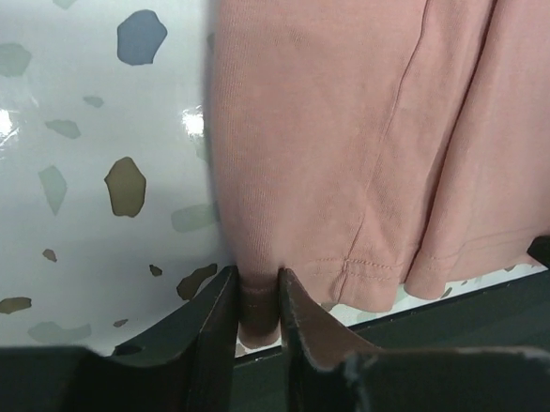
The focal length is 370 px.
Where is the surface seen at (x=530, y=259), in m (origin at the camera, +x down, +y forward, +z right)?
(0.036, 0.242, 0.172)

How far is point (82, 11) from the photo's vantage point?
0.095m

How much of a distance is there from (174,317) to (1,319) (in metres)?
0.071

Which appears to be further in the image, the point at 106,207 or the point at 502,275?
the point at 502,275

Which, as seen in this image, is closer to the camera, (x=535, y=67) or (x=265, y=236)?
(x=265, y=236)

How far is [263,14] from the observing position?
0.110m

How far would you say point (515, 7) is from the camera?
0.141 m

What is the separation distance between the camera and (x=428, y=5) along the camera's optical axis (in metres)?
0.132

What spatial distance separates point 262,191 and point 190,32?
0.180 feet

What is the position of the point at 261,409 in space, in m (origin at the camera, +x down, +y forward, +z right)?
(0.108, 0.191, -0.007)

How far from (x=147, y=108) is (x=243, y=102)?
0.096ft

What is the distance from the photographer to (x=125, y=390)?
0.151 feet

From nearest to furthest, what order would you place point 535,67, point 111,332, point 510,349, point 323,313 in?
1. point 510,349
2. point 323,313
3. point 111,332
4. point 535,67

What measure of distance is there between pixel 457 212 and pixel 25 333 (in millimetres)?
178

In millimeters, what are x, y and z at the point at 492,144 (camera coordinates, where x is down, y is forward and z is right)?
(-29, 173, 104)

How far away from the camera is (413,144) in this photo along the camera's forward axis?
152 millimetres

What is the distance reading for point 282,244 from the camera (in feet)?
0.464

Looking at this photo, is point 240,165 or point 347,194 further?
point 347,194

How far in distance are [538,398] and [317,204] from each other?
0.386 ft

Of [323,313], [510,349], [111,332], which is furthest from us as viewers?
[111,332]

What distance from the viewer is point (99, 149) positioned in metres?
0.110

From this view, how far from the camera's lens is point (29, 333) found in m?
0.125

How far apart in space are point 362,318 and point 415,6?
0.151 meters
